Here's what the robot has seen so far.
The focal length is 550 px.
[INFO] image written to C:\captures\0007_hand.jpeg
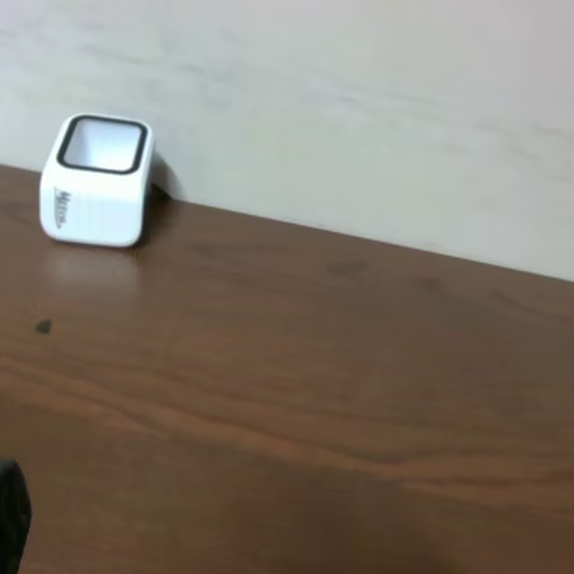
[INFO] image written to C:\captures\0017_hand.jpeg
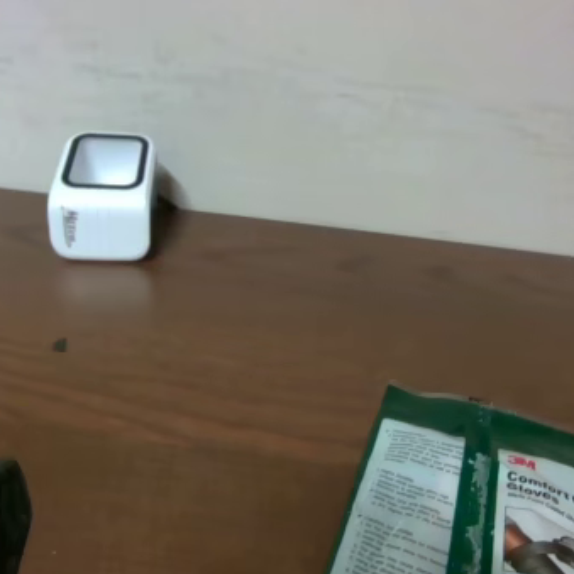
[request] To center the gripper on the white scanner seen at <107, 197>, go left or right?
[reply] Looks like left.
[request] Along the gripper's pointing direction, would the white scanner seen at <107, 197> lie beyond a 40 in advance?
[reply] no
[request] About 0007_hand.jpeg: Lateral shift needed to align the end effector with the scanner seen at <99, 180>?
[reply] About 6.6 in left.
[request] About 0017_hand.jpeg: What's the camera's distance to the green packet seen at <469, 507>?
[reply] Roughly 11.1 in.
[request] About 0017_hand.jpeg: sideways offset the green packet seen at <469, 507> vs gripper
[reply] That's 3.5 in right.
